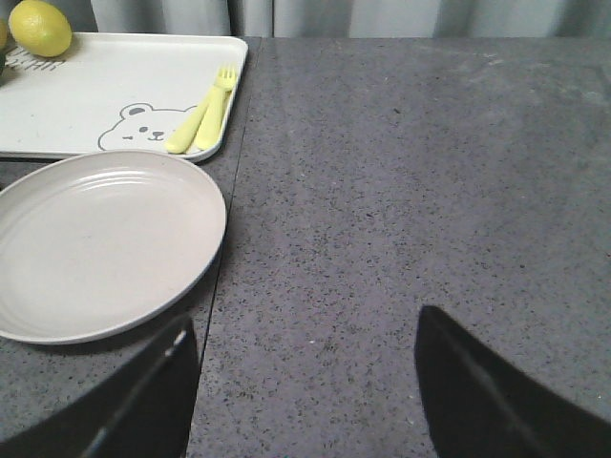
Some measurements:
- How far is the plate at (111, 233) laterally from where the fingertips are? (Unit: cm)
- 16.3 cm left
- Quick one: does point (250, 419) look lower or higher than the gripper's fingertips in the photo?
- lower
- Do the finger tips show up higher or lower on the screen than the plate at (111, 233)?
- lower
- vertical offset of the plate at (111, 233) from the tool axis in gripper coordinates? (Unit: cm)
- 7.8 cm down
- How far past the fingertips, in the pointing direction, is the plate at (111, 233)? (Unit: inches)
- about 10.3 in
